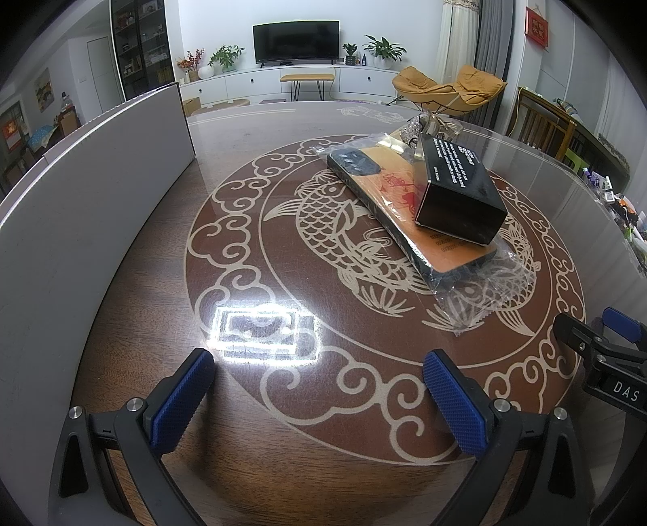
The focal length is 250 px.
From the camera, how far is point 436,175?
0.399 ft

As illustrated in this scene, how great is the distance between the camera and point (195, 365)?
87 mm

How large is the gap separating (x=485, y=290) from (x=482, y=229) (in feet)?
0.123

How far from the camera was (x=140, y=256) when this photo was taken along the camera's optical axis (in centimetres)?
14.7

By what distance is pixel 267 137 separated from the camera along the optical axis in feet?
0.839

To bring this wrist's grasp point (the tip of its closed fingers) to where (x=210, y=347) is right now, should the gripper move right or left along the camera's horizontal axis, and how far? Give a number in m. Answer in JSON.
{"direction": "left", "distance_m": 0.052}

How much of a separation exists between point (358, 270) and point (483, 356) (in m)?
0.084

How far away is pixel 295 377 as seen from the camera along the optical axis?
10.2 cm

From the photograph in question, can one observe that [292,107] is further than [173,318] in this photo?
Yes

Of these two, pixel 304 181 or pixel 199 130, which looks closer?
pixel 304 181

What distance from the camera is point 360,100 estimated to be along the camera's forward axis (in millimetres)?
2038

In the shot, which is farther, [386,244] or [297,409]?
[386,244]

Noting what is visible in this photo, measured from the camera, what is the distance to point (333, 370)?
0.341 feet

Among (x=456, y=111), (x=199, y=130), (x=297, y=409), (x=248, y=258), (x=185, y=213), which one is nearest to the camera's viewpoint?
(x=297, y=409)

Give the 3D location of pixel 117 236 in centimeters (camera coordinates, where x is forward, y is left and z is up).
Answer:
(13.6, 14.5, 3.0)

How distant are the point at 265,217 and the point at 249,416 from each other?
125 mm

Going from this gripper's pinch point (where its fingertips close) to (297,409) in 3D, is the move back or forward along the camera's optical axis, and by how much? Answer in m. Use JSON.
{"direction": "back", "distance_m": 0.037}

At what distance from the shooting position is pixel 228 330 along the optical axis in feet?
0.379

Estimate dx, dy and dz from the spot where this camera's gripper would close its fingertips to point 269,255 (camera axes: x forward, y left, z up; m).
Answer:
(0.013, 0.028, 0.048)

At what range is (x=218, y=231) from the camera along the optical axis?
0.516 ft

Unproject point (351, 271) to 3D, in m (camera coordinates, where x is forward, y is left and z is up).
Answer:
(0.136, -0.018, 0.004)

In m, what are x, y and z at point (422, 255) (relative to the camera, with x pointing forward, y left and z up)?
(0.129, -0.057, 0.013)

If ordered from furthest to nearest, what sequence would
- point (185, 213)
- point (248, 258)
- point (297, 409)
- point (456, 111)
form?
1. point (456, 111)
2. point (185, 213)
3. point (248, 258)
4. point (297, 409)

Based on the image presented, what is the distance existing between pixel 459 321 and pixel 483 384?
36 mm

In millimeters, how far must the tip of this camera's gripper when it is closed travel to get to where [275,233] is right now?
73

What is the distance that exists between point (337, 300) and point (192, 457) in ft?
0.343

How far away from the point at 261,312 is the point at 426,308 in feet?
0.277
